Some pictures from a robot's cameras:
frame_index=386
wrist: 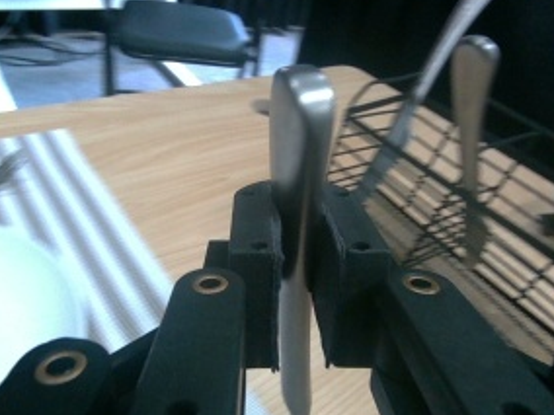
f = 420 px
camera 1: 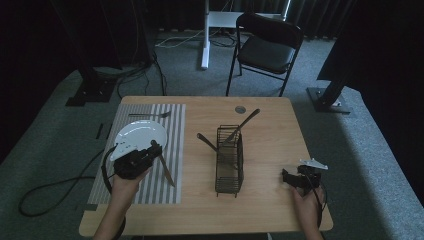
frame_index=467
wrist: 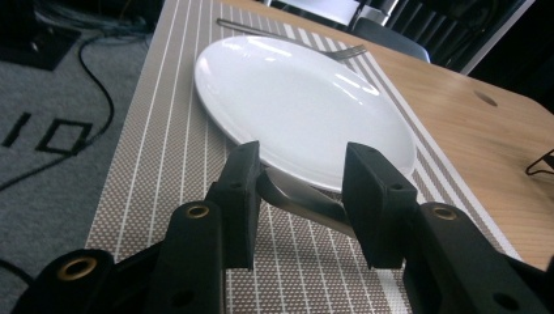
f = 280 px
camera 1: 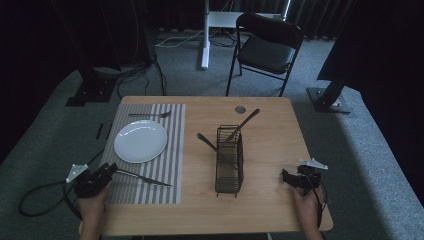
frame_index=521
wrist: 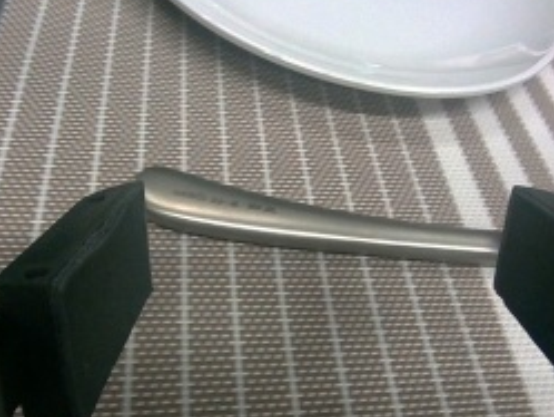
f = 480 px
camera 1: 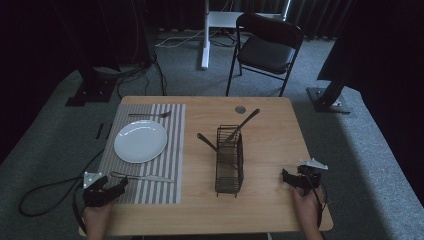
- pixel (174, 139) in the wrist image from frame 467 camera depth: 0.6 feet
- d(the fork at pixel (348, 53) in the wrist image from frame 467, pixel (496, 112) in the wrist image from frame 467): 1.0 feet
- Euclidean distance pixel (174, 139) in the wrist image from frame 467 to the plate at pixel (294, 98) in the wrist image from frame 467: 0.4 feet
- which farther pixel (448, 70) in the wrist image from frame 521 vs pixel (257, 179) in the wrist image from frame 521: pixel (448, 70) in the wrist image from frame 521
